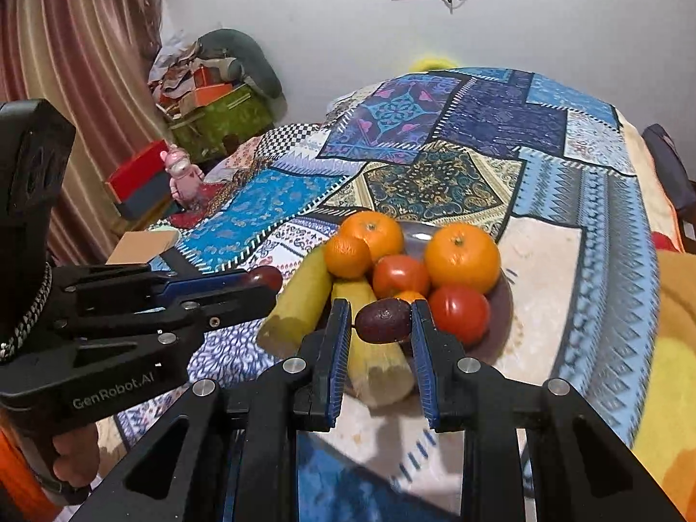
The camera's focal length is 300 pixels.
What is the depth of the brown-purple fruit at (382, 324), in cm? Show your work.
True size ~ 1.8 cm
Opposite edges: (382, 299), (383, 344)
Size in pixels = sqrt((383 - 382)**2 + (344 - 299)**2) = 45 px
Distance from the camera = focal length * true size / size in pixels = 300 * 1.8 / 45 = 12.0 cm
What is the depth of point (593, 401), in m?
0.150
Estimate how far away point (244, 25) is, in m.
1.239
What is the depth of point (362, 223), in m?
0.270
